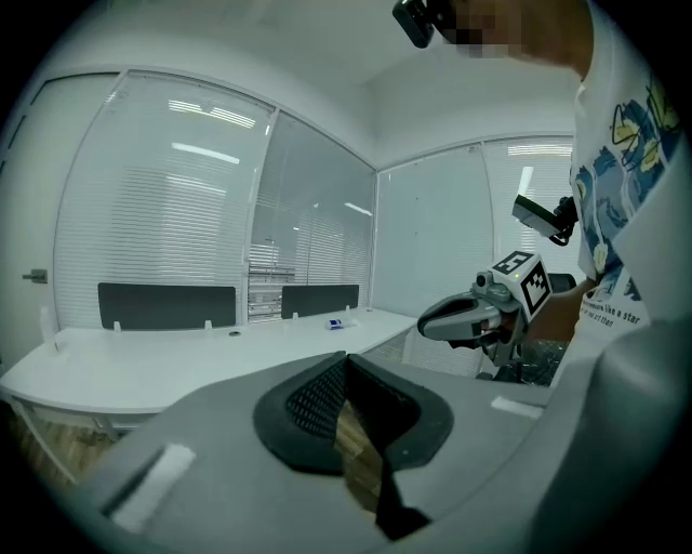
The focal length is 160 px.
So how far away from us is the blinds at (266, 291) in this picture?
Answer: That's 1023 millimetres.
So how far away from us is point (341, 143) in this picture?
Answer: That's 1330 millimetres.
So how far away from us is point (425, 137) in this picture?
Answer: That's 1328 millimetres.
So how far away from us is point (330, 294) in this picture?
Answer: That's 1372 millimetres.
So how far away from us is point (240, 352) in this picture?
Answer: That's 623 millimetres.
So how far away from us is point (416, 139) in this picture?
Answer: That's 1396 millimetres.
